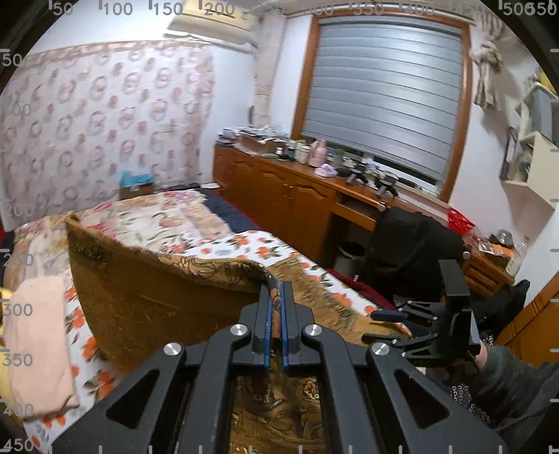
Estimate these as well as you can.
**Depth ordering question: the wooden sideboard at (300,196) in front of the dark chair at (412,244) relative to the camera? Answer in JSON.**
{"estimate": false}

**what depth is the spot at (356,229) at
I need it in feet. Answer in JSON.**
{"estimate_ft": 5.3}

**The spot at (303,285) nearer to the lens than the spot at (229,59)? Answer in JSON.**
{"estimate": true}

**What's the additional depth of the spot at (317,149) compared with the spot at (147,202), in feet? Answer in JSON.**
{"estimate_ft": 1.4}

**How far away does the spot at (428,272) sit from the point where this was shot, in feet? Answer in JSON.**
{"estimate_ft": 2.1}

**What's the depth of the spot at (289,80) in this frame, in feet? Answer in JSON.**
{"estimate_ft": 5.7}

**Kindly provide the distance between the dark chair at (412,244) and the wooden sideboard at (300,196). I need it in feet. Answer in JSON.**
{"estimate_ft": 3.1}

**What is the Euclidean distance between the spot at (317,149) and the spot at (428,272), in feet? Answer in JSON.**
{"estimate_ft": 4.2}

